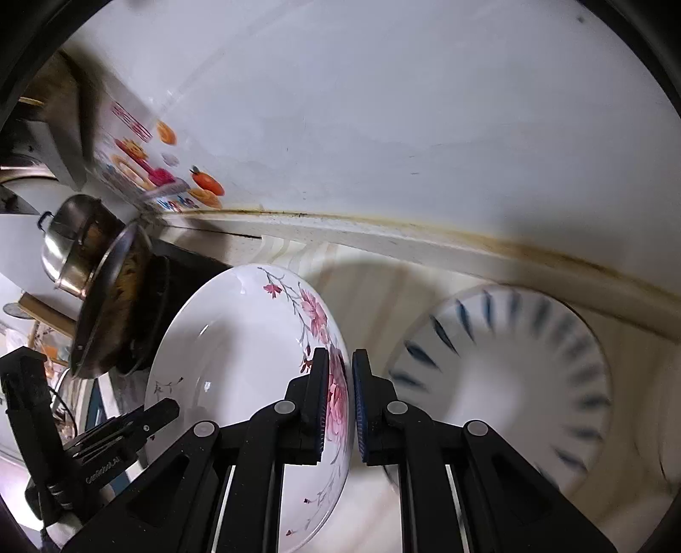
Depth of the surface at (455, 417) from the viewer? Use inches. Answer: 6.6 inches
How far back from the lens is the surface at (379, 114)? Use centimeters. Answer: 12.1 centimeters
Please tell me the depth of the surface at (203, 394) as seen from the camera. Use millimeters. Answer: 182 millimeters
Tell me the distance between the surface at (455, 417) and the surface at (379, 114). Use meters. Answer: 0.211 meters
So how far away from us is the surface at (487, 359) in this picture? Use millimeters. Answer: 175 millimeters
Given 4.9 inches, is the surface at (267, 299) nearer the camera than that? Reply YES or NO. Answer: NO
